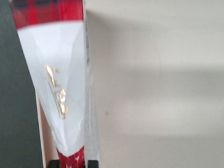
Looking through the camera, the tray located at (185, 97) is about 9.3 in away.
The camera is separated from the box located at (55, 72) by 4.9 in.
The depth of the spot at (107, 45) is 8.7 in.
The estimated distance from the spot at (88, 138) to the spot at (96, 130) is 0.6 in.
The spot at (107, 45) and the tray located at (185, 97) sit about 3.5 in from each other.
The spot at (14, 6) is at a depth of 4.9 in.
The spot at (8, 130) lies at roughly 9.2 in from the camera.
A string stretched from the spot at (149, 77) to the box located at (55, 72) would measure 4.9 in.
